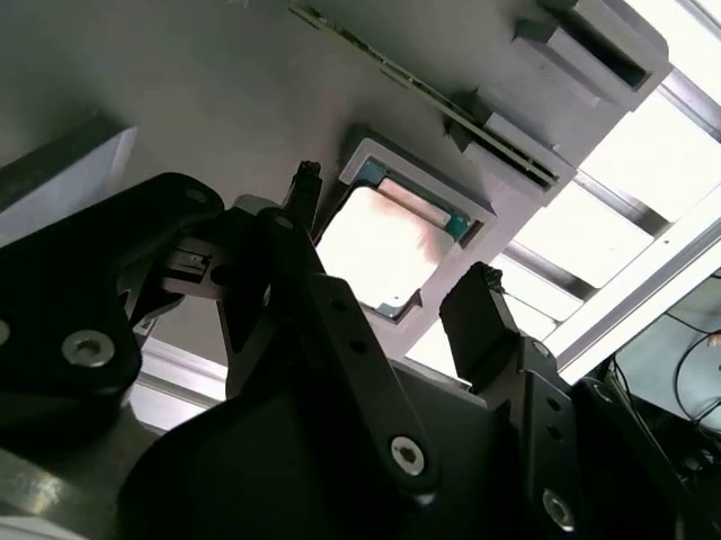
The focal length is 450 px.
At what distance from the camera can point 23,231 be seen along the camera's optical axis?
11.3cm

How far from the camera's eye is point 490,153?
0.136m

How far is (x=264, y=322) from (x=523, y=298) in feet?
0.475

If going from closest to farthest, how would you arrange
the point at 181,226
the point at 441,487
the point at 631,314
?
the point at 441,487 < the point at 181,226 < the point at 631,314

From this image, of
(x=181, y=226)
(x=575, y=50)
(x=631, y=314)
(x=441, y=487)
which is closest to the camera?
(x=441, y=487)

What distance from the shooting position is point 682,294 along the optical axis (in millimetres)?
203

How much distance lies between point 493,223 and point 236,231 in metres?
0.097

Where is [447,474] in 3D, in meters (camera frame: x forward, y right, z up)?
(0.069, 0.014, -0.032)

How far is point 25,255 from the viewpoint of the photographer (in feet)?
0.226

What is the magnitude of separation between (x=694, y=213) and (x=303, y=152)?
0.525 ft

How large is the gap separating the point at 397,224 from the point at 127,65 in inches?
4.04

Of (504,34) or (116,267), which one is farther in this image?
(504,34)

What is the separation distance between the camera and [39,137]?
15.6cm

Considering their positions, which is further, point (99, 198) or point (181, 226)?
point (99, 198)

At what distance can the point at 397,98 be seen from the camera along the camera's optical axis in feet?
0.488

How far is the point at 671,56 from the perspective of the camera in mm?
148

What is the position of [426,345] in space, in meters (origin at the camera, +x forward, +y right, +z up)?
(0.221, 0.034, -0.039)

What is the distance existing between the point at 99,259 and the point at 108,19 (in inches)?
4.01

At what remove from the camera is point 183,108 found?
0.150m

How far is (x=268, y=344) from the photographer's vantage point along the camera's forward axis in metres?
0.095

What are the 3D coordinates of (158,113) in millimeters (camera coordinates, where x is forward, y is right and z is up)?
(151, -68, 53)

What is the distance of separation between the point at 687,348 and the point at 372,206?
1376 millimetres

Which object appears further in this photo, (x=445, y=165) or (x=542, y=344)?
(x=445, y=165)
